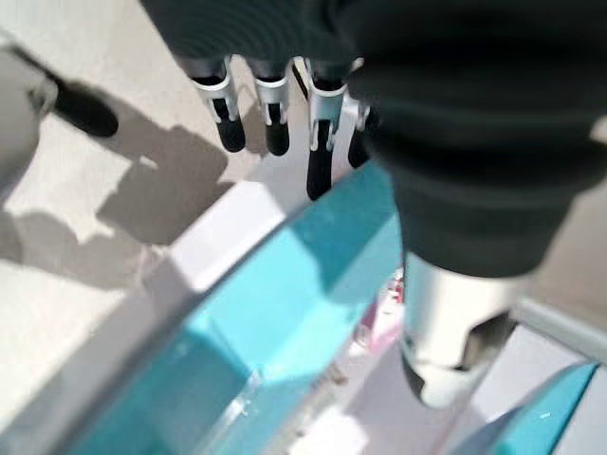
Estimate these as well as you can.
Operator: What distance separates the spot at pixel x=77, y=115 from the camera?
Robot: Roughly 0.520 m from the viewpoint.
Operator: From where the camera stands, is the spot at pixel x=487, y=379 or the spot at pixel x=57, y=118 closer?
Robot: Closer: the spot at pixel x=487, y=379
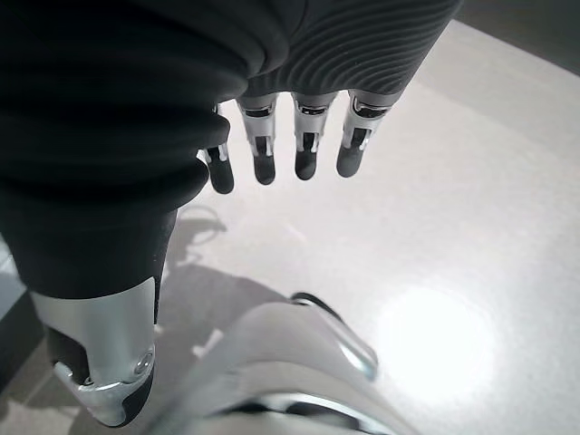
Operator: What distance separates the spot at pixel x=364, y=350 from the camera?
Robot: Roughly 0.506 m from the viewpoint.
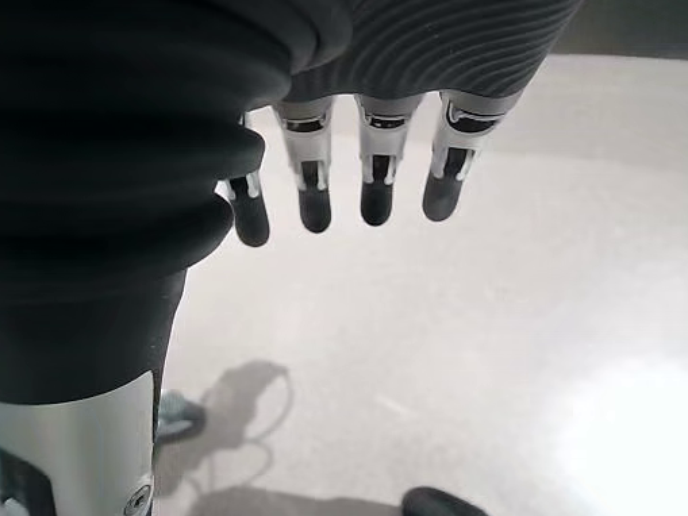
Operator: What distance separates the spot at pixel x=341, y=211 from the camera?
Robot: Roughly 0.666 m from the viewpoint.
